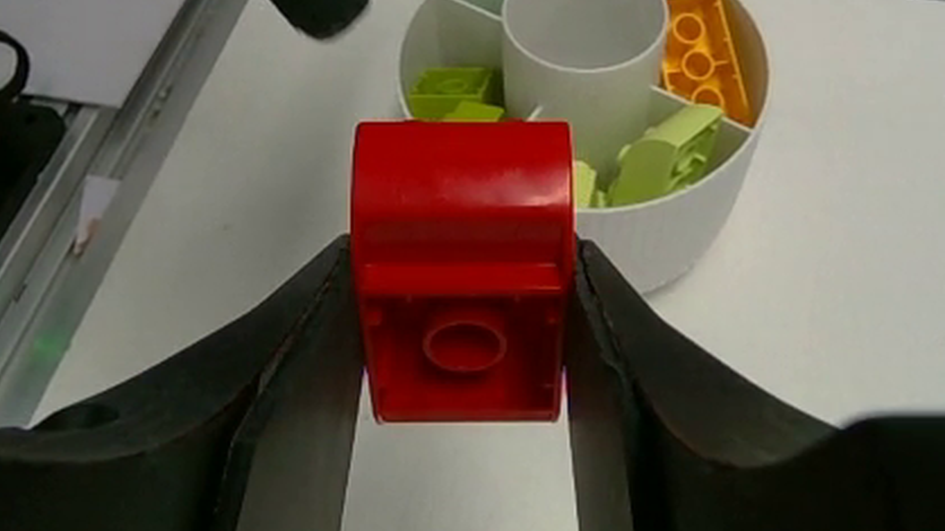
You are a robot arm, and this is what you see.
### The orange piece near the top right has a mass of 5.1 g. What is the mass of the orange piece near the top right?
5.1 g

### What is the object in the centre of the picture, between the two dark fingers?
It is a red plastic toy brick with a curved upper part.

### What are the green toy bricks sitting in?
They are in a round white container with dividers.

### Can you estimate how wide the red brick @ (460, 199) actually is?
3.2 cm

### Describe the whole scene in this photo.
A black gripper holds a glossy red toy brick with a curved upper part above a pale surface. Behind it stands a round white container with compartments holding green and orange toy bricks. A metal rail and some dark objects are visible along the left side.

